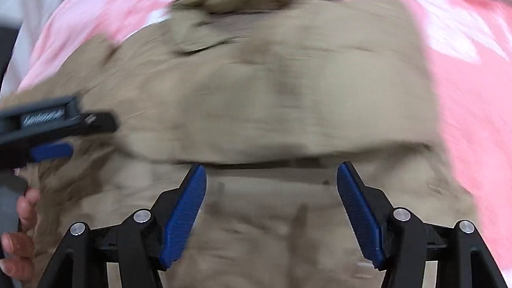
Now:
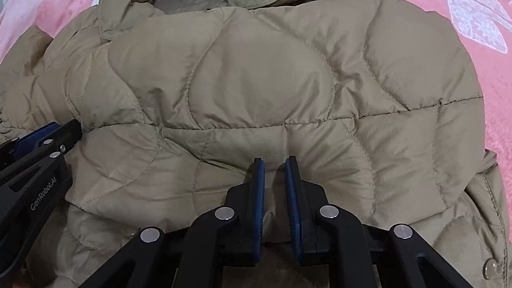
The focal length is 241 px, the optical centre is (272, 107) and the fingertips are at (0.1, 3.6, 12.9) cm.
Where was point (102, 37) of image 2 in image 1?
[173, 47]
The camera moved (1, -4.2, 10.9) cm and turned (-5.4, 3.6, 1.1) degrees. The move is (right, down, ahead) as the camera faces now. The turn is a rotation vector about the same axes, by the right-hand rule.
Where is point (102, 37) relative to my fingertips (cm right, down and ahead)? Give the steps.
Same point in image 1: (173, 47)
Lens distortion: too large to triangulate
Depth by eye ~ 19.4 cm
Right of the camera ~ -17.4 cm
Down from the camera ~ -7.2 cm
From the fingertips = (right, down, depth) - fingertips = (-17.4, -7.2, 19.4) - (0.1, 3.6, 12.9) = (-17.5, -10.8, 6.5) cm
If I closed now, would that point be between the fingertips? no
